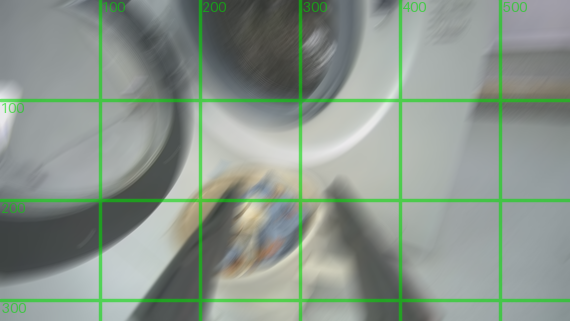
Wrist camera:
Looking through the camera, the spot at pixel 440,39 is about 0.208 m away.
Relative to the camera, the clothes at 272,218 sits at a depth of 0.410 m.
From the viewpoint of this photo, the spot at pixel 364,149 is 0.341 m away.
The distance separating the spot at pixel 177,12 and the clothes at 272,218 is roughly 0.407 m.
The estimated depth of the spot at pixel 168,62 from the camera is 0.438 m.
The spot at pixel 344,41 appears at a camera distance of 0.273 m.
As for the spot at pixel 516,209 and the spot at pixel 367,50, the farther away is the spot at pixel 516,209.
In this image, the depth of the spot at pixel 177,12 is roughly 0.381 m.
